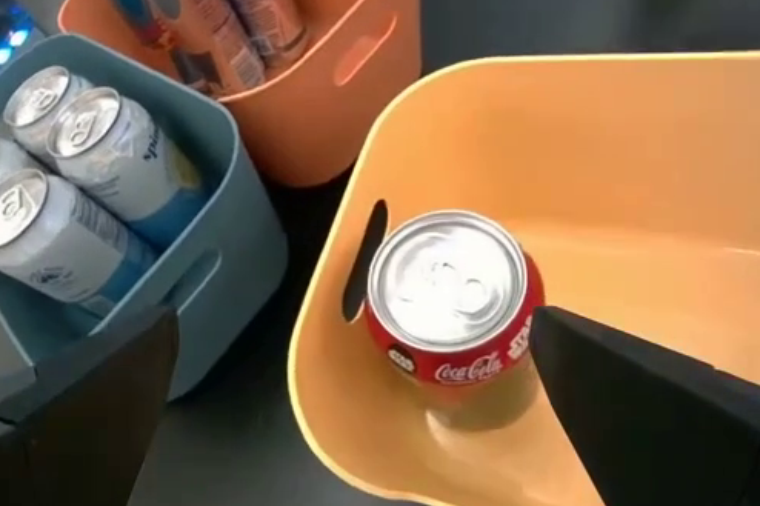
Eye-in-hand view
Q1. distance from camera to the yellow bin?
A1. around 0.224 meters

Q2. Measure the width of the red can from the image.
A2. around 0.059 meters

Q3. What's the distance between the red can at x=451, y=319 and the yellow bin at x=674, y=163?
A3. around 0.145 meters

